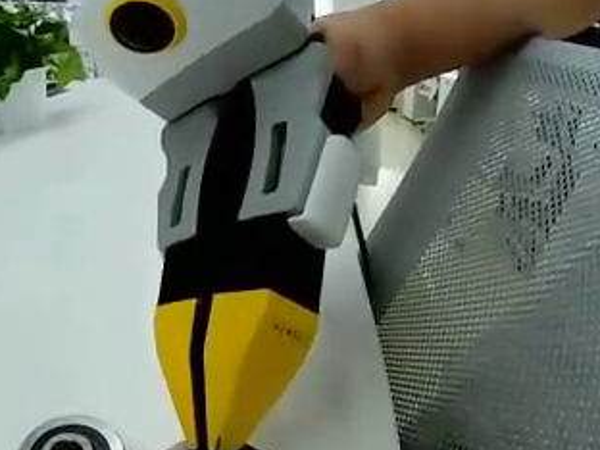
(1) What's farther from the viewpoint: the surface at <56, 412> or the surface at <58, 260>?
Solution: the surface at <58, 260>
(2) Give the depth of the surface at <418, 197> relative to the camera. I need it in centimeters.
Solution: 27.0 cm
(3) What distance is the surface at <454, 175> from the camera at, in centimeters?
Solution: 24.3 cm
